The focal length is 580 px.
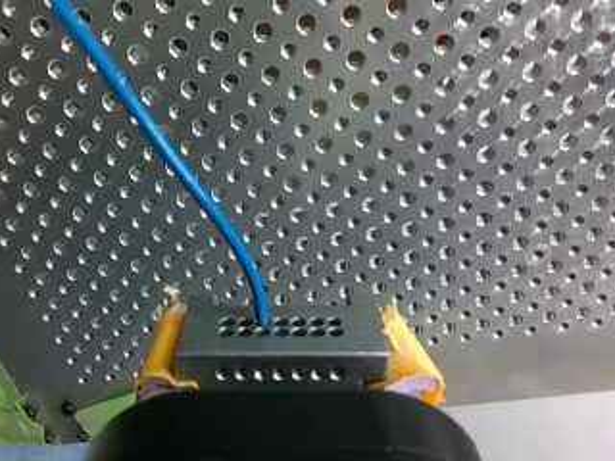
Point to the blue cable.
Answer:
[260, 300]

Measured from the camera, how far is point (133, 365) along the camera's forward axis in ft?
1.272

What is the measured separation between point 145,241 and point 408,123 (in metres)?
0.160

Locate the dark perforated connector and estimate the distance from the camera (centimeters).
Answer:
[281, 340], 11.3 centimeters

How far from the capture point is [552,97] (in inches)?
11.38

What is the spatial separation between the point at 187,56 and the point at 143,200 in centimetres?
8.5

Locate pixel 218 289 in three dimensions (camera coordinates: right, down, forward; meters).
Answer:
(-0.055, 0.036, 0.352)

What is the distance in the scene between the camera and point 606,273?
35.4 centimetres

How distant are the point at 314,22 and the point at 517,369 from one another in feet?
0.880

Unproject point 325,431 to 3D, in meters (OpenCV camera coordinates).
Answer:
(0.002, 0.026, 0.076)

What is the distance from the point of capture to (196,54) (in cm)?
27.1

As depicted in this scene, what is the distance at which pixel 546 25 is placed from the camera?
10.64 inches

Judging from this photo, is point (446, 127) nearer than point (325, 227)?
Yes

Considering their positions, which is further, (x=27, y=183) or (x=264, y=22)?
(x=27, y=183)

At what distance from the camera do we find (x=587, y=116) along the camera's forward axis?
295mm

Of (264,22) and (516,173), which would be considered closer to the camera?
(264,22)

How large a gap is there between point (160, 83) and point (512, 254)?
21.7 cm

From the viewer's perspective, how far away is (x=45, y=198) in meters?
0.312

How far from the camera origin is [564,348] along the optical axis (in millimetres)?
387
